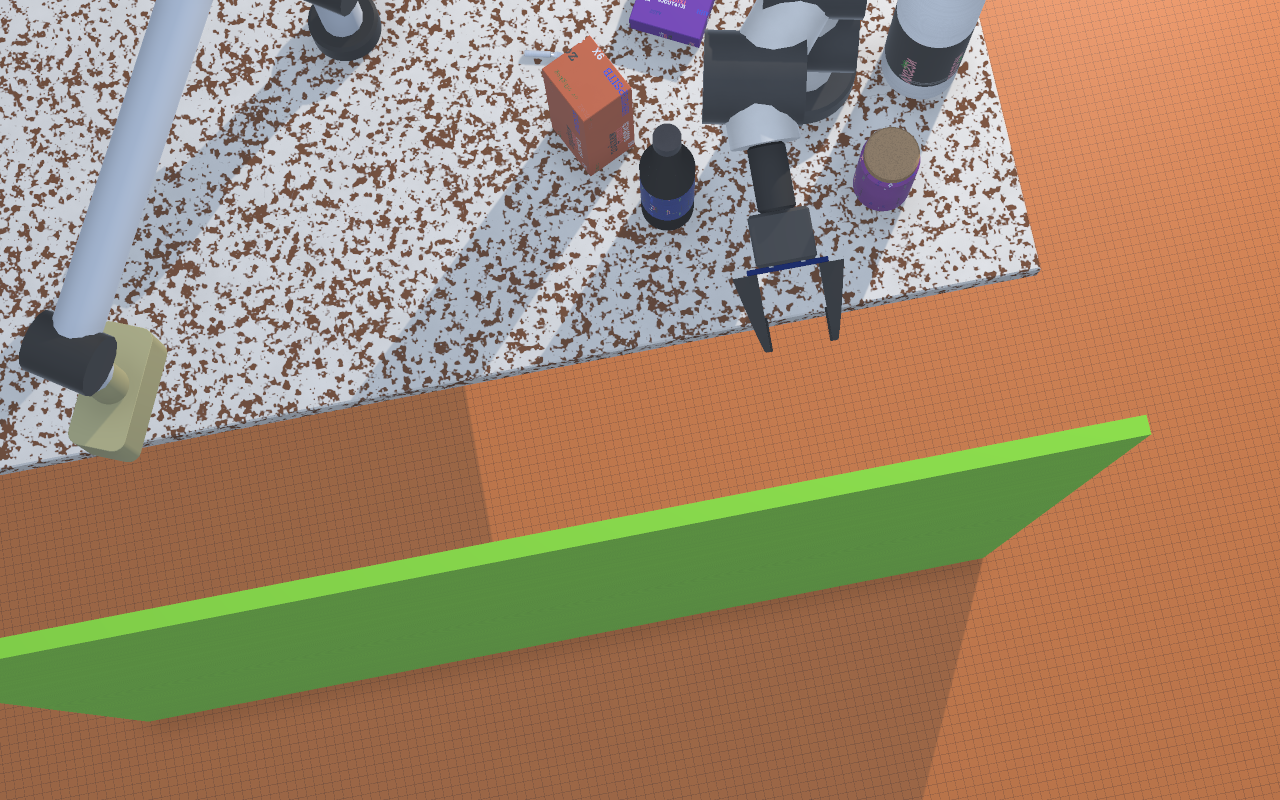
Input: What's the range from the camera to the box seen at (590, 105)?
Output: around 2.00m
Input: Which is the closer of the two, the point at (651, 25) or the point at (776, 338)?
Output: the point at (651, 25)
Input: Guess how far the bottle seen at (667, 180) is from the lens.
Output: around 2.00m
